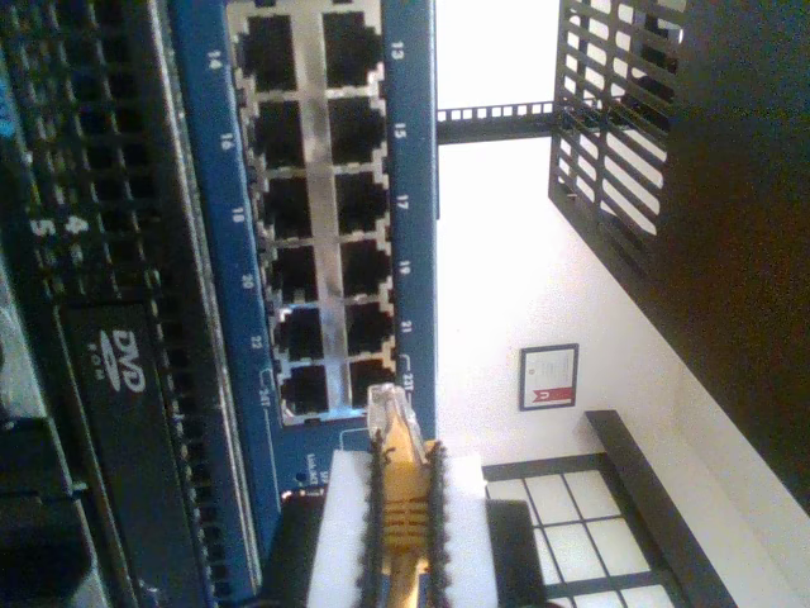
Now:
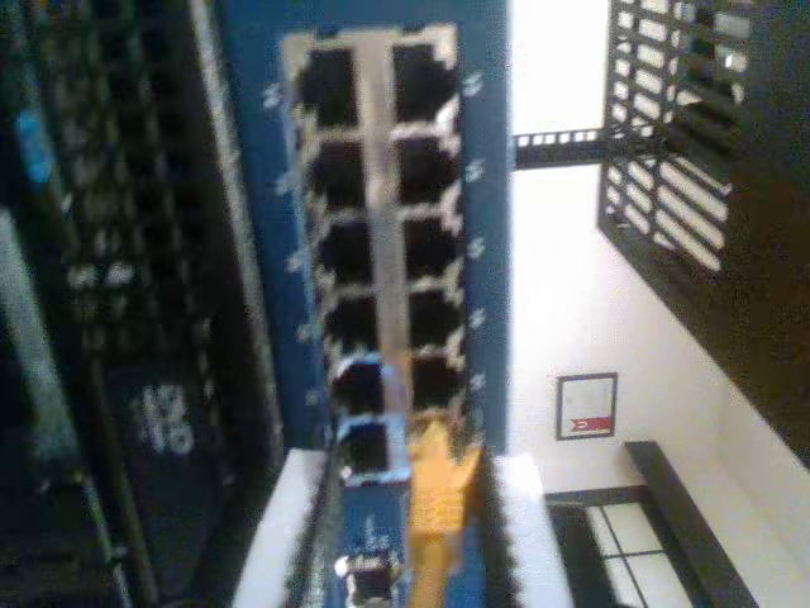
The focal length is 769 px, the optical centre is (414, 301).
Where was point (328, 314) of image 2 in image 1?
[269, 264]
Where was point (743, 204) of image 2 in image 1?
[677, 172]
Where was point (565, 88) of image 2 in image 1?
[525, 60]
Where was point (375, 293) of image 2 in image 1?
[312, 244]
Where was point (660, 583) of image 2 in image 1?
[618, 547]
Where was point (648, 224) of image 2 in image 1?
[595, 193]
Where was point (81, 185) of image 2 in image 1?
[41, 143]
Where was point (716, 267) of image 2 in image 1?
[653, 232]
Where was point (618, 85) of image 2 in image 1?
[569, 57]
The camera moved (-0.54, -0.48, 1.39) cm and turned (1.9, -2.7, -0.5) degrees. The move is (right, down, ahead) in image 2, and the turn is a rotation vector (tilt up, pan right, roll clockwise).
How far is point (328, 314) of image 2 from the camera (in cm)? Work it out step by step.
Same point in image 1: (269, 264)
Lens distortion: small
Corrected for the turn = (269, 264) rotated by (-1.9, 2.7, 0.5) degrees = (307, 289)
Parallax in y = 289 - 314 = -25 px
Pixels from centre = 289 - 301 = -12 px
Depth = (focal length · move down - pixels from centre · move ahead) / parallax = (769 · (-0.48) - (-12) · 1.39) / (-25) = (-369.12 - (-16.68)) / (-25) = -352.44 / (-25) = 14.1 cm
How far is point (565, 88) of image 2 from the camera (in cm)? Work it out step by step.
Same point in image 1: (525, 60)
Lens distortion: small
Corrected for the turn = (525, 60) rotated by (-1.9, 2.7, 0.5) degrees = (563, 87)
Parallax in x = 563 - 565 = -2 px, too small to triangulate
Depth ≈ 289.4 cm
